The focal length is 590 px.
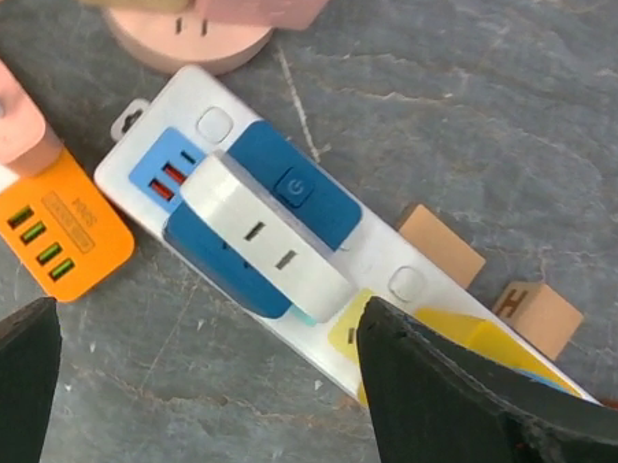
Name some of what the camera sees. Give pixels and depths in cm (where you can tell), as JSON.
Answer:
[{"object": "white plug", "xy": [259, 233], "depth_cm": 17.9}, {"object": "blue adapter", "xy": [314, 192], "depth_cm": 23.8}, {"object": "pink plug", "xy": [6, 117], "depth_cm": 22.0}, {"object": "white socket strip", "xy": [404, 273], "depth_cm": 31.2}, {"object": "yellow adapter", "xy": [474, 343]}]

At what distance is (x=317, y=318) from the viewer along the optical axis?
0.625 feet

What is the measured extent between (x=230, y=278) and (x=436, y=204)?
0.164 meters

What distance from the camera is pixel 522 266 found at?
0.366 m

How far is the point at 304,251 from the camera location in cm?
18.1

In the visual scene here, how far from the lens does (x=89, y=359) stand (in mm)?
294

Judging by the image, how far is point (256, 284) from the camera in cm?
23.0

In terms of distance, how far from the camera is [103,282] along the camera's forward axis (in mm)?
298

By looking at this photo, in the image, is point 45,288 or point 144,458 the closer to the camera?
point 45,288

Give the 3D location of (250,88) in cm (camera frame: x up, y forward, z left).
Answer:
(7.8, 32.5, 3.3)

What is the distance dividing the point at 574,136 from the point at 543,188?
3.8 cm

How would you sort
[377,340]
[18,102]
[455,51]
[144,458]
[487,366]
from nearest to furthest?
[487,366]
[377,340]
[18,102]
[144,458]
[455,51]

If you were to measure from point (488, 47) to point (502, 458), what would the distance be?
32.7 cm

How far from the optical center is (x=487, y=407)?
0.278 feet

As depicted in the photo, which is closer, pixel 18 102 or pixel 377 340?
pixel 377 340

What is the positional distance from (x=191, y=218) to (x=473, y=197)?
0.193 meters

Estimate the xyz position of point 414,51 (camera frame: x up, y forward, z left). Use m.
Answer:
(0.103, 0.353, -0.058)

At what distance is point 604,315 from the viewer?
37.9 centimetres
